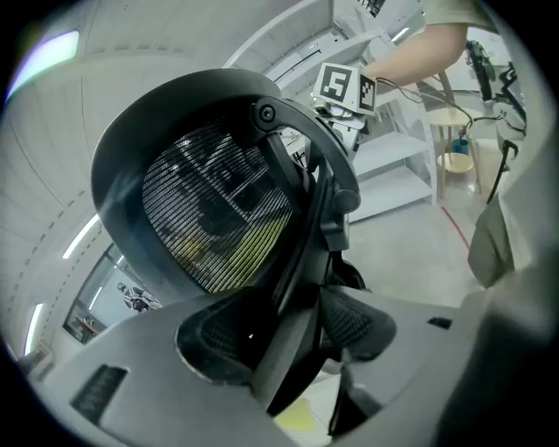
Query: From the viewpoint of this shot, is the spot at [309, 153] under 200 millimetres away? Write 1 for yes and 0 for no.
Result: 0
